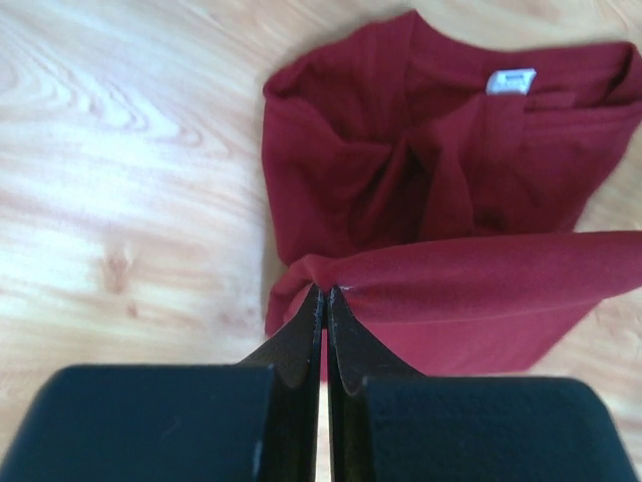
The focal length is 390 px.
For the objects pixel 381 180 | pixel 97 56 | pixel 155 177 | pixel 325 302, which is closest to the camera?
pixel 325 302

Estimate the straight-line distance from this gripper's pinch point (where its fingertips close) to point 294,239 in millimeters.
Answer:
102

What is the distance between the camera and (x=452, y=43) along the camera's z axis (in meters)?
0.230

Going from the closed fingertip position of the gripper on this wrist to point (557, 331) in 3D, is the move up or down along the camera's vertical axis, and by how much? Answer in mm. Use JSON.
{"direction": "down", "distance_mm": 52}

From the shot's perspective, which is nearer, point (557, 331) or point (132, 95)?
point (132, 95)

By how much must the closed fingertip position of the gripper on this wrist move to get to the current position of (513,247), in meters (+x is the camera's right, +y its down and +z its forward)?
(0.086, -0.019, 0.029)

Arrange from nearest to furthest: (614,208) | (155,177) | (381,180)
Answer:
(155,177)
(381,180)
(614,208)

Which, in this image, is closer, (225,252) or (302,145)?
(302,145)

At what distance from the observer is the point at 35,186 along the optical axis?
0.215m

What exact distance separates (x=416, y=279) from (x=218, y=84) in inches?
5.90

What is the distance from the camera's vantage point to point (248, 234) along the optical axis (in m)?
0.256

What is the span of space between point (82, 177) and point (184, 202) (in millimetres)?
56

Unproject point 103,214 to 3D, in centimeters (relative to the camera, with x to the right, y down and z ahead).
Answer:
(-13.2, -1.7, 23.0)

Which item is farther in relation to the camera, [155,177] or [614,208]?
[614,208]

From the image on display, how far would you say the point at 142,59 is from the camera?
20.1 cm

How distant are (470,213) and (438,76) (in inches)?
3.45

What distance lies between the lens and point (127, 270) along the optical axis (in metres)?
0.248

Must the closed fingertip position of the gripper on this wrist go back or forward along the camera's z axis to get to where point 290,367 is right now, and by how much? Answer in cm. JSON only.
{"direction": "back", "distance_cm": 7.4}

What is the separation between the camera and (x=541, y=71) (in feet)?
0.814

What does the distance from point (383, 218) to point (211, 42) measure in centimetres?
14.2

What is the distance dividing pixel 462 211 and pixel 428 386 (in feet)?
0.773

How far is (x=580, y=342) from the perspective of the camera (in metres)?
0.385

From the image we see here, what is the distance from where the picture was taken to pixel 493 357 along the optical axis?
31.0 cm

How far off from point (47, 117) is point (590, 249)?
29.0cm

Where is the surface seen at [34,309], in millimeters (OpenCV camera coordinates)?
(-186, 42, 245)

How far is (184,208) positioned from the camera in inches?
9.41

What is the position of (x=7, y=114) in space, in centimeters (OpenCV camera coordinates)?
(-16.4, -6.6, 19.8)
